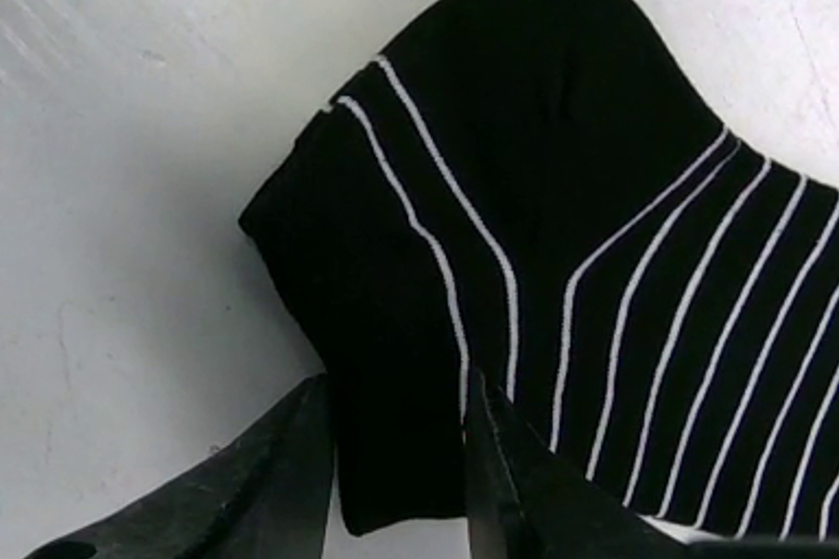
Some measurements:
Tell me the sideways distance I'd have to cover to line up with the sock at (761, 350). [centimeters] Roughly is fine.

right by 7 cm

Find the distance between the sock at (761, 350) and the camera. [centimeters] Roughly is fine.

17 cm

